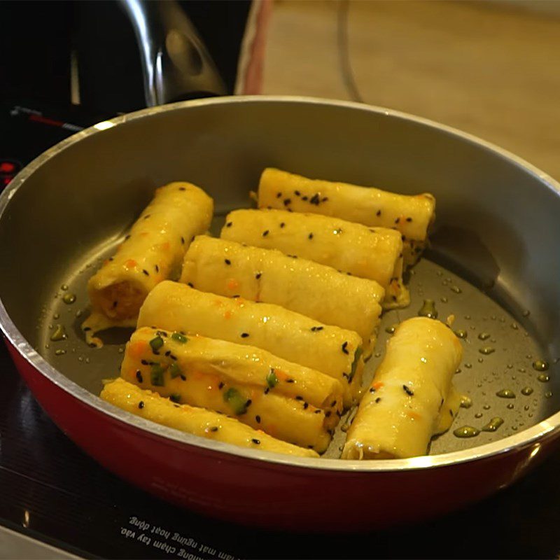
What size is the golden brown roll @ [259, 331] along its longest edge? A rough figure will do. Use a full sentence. Based on the photo, the length of the golden brown roll @ [259, 331] is estimated at 10 cm.
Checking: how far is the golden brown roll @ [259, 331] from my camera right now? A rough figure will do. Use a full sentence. The z-distance from the camera to the golden brown roll @ [259, 331] is 53 cm.
